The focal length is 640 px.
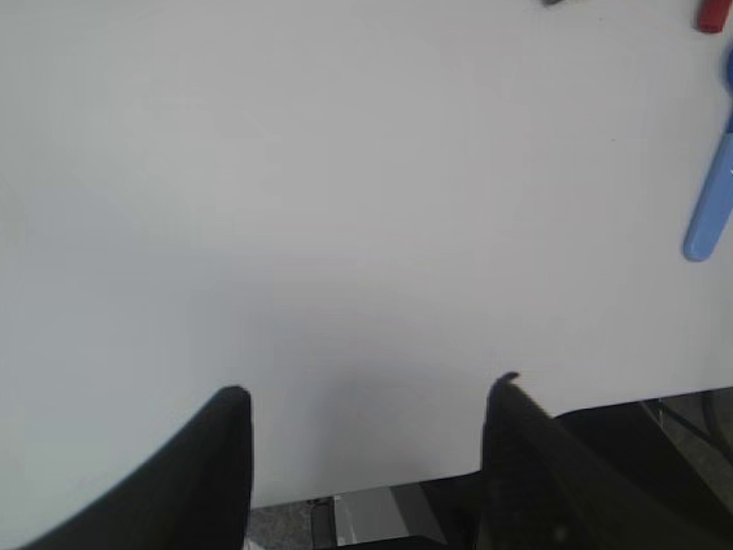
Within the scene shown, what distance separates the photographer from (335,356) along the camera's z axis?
12.76 inches

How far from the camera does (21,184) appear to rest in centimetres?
29.7

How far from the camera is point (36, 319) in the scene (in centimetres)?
30.3

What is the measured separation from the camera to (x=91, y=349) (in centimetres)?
30.8

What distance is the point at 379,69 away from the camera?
31.6 cm

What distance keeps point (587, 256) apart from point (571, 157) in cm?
5.2

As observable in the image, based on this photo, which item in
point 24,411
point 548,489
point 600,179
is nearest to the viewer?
point 548,489

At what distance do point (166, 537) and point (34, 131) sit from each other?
0.277 metres

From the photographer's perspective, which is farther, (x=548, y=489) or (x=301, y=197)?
(x=301, y=197)

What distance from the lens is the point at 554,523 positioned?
85mm

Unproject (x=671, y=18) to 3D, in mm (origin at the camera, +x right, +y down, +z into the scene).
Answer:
(158, -133, 335)

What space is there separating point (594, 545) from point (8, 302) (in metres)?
0.301

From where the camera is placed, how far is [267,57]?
12.12 inches

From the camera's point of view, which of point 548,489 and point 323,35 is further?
point 323,35

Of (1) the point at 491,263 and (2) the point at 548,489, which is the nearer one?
(2) the point at 548,489

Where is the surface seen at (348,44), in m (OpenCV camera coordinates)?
(-0.009, -0.113, 0.313)

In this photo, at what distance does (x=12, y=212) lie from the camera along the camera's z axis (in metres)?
0.298

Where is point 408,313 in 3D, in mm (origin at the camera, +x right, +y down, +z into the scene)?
(21, 20, 327)

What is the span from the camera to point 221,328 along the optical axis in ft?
1.034

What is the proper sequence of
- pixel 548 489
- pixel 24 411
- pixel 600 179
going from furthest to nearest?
pixel 600 179, pixel 24 411, pixel 548 489

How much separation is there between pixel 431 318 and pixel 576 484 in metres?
0.245

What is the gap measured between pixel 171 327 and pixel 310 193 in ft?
0.310

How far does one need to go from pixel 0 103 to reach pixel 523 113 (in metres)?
0.251
